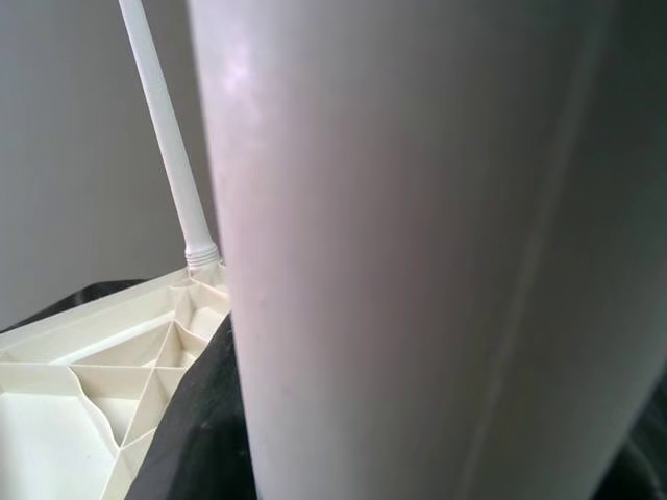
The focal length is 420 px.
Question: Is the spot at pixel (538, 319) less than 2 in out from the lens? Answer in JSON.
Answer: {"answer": false}

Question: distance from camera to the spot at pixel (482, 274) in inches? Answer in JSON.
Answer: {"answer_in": 3.2}

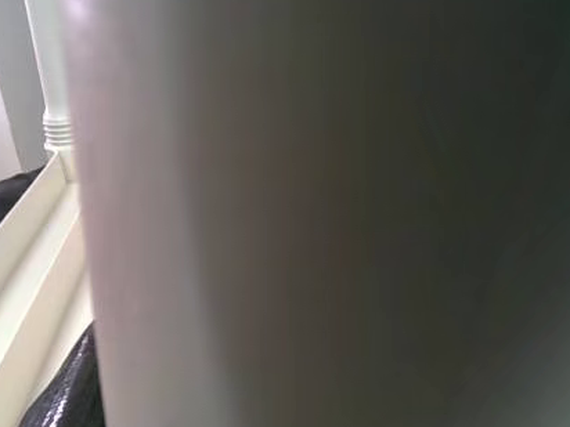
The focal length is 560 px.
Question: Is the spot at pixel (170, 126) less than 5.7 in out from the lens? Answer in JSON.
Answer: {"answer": true}

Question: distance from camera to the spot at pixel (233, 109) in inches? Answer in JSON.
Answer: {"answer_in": 2.4}

